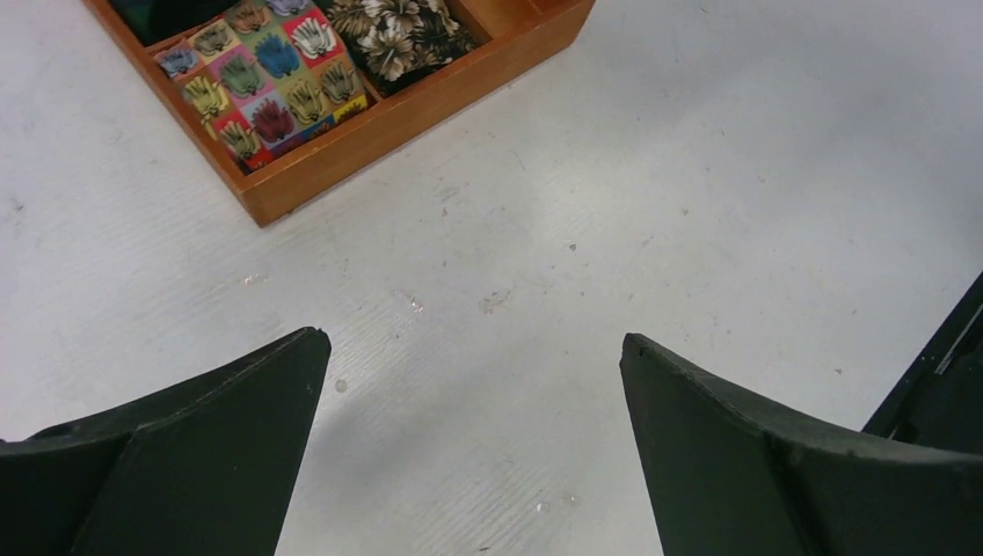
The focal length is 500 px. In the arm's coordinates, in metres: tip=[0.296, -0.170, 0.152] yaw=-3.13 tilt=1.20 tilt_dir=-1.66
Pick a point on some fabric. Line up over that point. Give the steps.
Fabric: pixel (403, 37)
Where the gripper would land: (420, 387)
Offset right in the image ~ -0.025 m
Offset up in the image ~ 0.170 m
Image right, in the arm's axes = (cos(yaw), sin(yaw)) = (cos(-3.13), sin(-3.13)) = (-1.000, -0.012)
Image up, in the arm's axes = (-sin(yaw), cos(yaw)) = (0.012, -1.000)
Move = offset right * image right + offset up * image up = -0.025 * (-1.000, -0.012) + 0.170 * (0.012, -1.000) = (0.027, -0.170) m
Target = tip + move = (0.296, -0.170) + (0.027, -0.170) = (0.323, -0.340) m
Distance to move = sqrt(0.027**2 + (-0.170)**2) = 0.172 m
Already lined up (within 0.02 m)? 0.172 >= 0.02, so no
